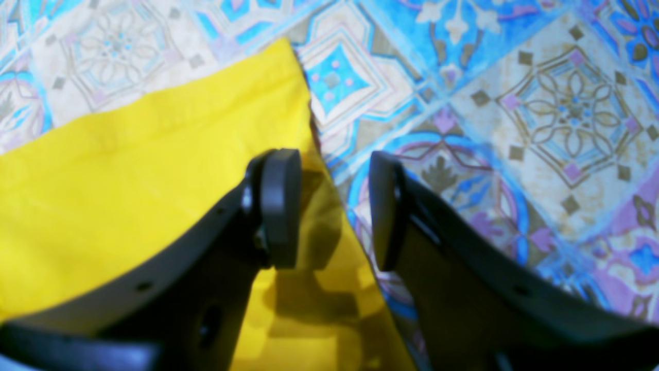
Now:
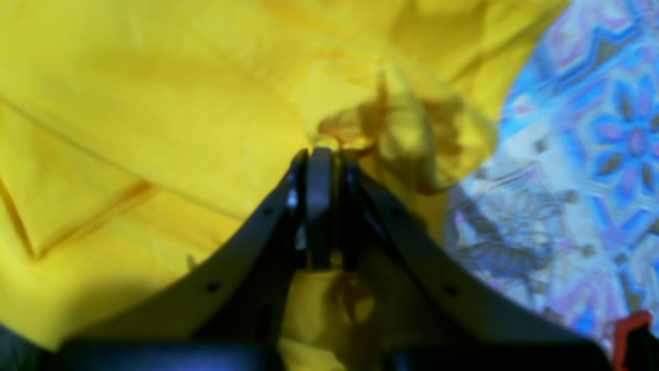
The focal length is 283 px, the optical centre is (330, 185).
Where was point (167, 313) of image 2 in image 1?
on the gripper
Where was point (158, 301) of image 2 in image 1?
on the gripper
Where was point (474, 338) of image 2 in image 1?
on the gripper
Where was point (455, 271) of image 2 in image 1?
on the gripper
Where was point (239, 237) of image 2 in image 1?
on the gripper
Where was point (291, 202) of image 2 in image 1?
on the gripper
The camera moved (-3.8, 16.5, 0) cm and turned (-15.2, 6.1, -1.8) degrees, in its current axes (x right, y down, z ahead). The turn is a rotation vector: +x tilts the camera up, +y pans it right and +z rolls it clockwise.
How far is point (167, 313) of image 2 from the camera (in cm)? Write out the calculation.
In image 1: it moves with the camera, so can't triangulate
Depth ~ 5.0 cm
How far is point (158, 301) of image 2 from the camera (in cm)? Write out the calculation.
In image 1: it moves with the camera, so can't triangulate
Depth ~ 5.3 cm
